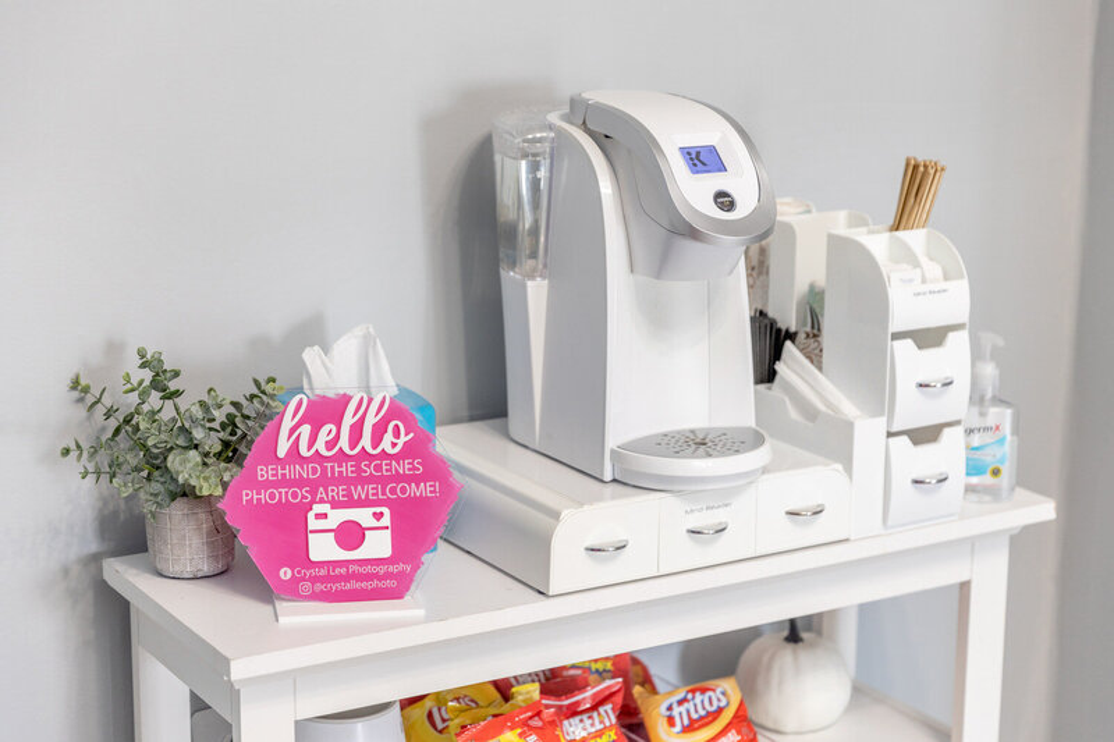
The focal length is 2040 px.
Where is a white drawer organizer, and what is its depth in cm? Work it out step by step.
Location: (627, 517)
Edges: (454, 511), (850, 519)
Size in the image = sqrt((850 - 454)**2 + (519 - 511)**2) = 396 px
True size ~ 33.8 cm
Depth = focal length * true size / size in the image = 2040 * 33.8 / 396 = 174.1 cm
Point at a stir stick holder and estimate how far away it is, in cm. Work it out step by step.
Location: (903, 358)
Edges: (880, 227), (930, 519)
Size in the image = sqrt((930 - 880)**2 + (519 - 227)**2) = 296 px
True size ~ 26.8 cm
Depth = focal length * true size / size in the image = 2040 * 26.8 / 296 = 184.7 cm
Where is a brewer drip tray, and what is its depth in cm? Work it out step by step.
Location: (692, 458)
Edges: (612, 464), (769, 453)
Size in the image = sqrt((769 - 612)**2 + (464 - 453)**2) = 157 px
True size ~ 13.3 cm
Depth = focal length * true size / size in the image = 2040 * 13.3 / 157 = 172.8 cm
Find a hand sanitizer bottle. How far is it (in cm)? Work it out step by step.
Location: (989, 432)
Edges: (986, 333), (992, 501)
Size in the image = sqrt((992 - 986)**2 + (501 - 333)**2) = 168 px
True size ~ 16.0 cm
Depth = focal length * true size / size in the image = 2040 * 16.0 / 168 = 194.3 cm
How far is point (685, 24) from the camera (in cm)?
202.4
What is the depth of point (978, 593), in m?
1.94
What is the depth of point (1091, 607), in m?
2.38
